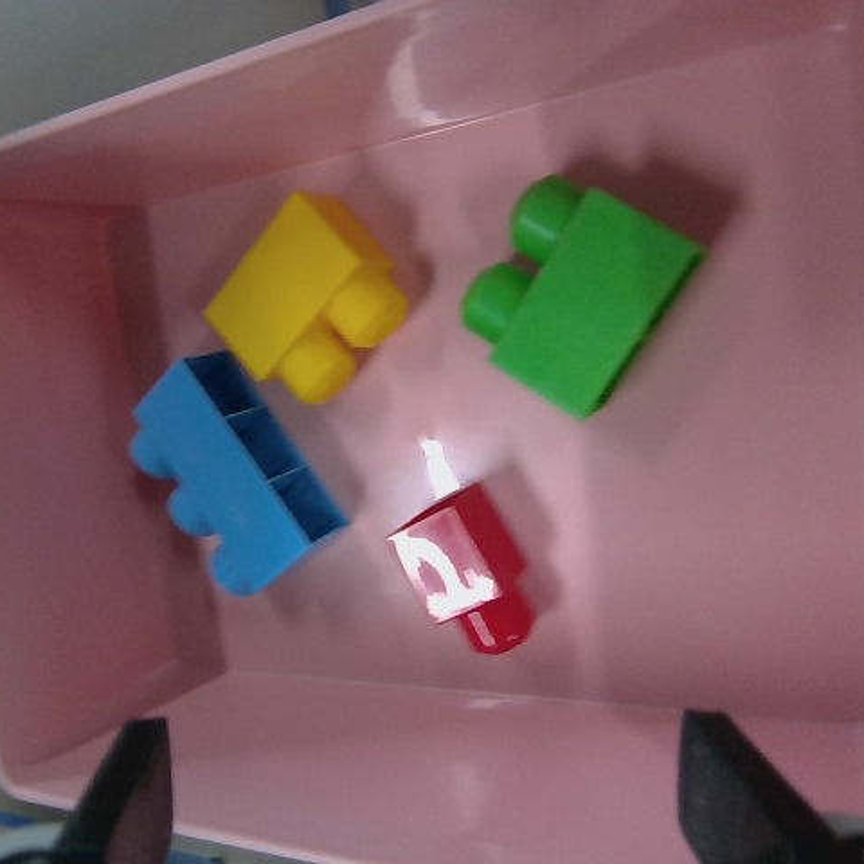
How much should the claw move across and up or down to aim at the block located at (207, 436)? No need to be exact. Answer in a sentence.
Lining up the fingers on the block located at (207, 436) means moving them 7cm left and 4cm up.
Given the gripper's current pointing direction, how far ahead of the fingertips is the block located at (207, 436)? No need to be exact. Answer in a sentence.
The axial distance from the jaws to the block located at (207, 436) is 19cm.
